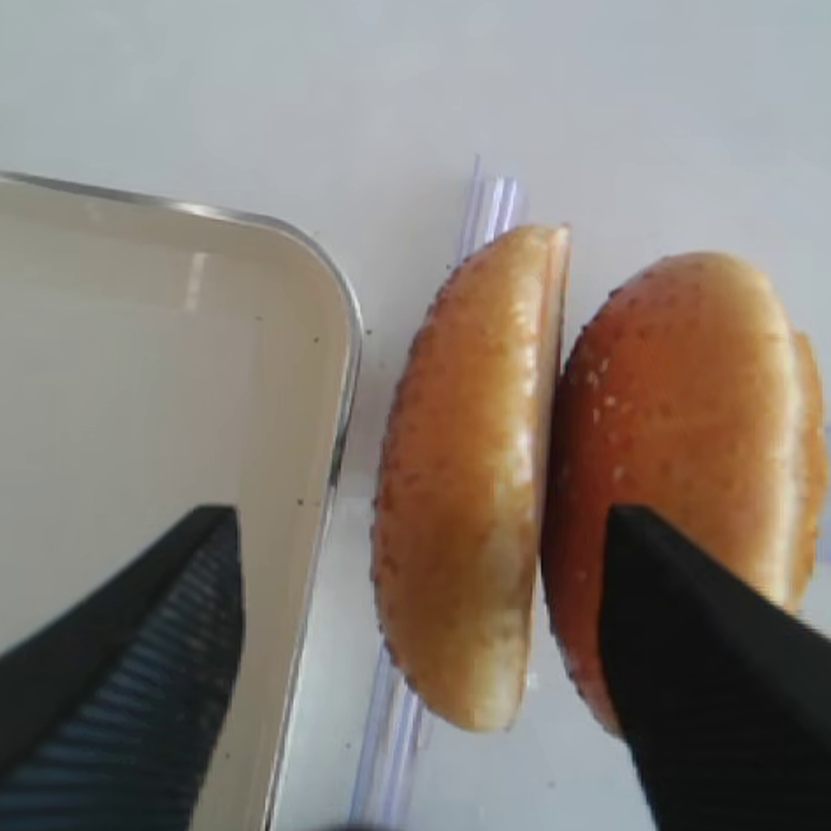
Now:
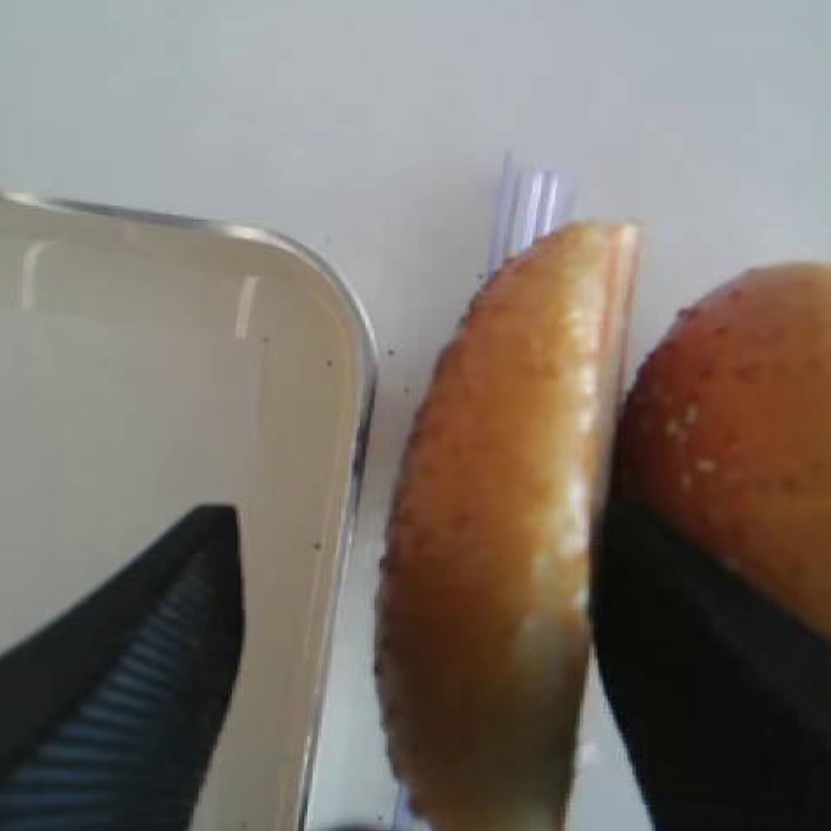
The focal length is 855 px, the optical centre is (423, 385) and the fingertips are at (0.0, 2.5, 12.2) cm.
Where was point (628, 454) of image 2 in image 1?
[561, 404]
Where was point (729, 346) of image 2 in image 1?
[636, 313]
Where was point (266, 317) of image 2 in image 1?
[258, 296]
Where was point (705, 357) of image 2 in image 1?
[619, 323]
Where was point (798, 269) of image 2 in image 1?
[695, 256]
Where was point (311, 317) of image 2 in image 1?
[301, 296]
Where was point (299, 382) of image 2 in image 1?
[290, 354]
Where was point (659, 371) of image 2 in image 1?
[588, 337]
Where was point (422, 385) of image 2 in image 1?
[400, 362]
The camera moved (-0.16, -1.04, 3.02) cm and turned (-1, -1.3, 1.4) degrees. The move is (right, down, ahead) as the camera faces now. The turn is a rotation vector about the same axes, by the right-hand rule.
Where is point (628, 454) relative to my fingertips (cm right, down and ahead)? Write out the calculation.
Same point in image 1: (561, 404)
Lens distortion: small
Without the rotation = (561, 404) rotated by (1, 1.3, -1.4) degrees = (581, 385)
Disparity in y = 385 - 454 = -69 px
Pixels from centre = 385 - 385 = 0 px
Depth = (focal length × move down - pixels from centre × move ahead) / disparity = (855 × (-1.04) - 0 × 3.02) / (-69) = (-889.2 - 0) / (-69) = -889.2 / (-69) = 12.9 cm
Right of the camera = (x - centre x) × depth / focal length = (628 - 423) × 12.9 / 855 = 3.1 cm
Down from the camera = (y - centre y) × depth / focal length = (454 - 385) × 12.9 / 855 = 1.0 cm
From the fingertips = (right, down, depth) - fingertips = (3.1, 1.0, 12.9) - (0.0, 2.5, 12.2) = (3.1, -1.5, 0.7) cm
Between the fingers? maybe
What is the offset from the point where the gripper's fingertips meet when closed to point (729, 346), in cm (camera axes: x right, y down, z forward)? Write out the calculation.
Same point in image 1: (636, 313)
Lens distortion: small
Without the rotation = (636, 313) rotated by (1, 1.3, -1.4) degrees = (655, 292)
Disparity in x = 655 - 729 = -74 px
Pixels from centre = 655 - 423 = 232 px
Depth = (focal length × move right - pixels from centre × move ahead) / disparity = (855 × (-0.16) - 232 × 3.02) / (-74) = (-136.8 - 700.64) / (-74) = -837.44 / (-74) = 11.3 cm
Right of the camera = (x - centre x) × depth / focal length = (729 - 423) × 11.3 / 855 = 4.0 cm
Down from the camera = (y - centre y) × depth / focal length = (346 - 385) × 11.3 / 855 = -0.5 cm
From the fingertips = (right, down, depth) - fingertips = (4.0, -0.5, 11.3) - (0.0, 2.5, 12.2) = (4.0, -3.0, -0.9) cm
Between the fingers? no
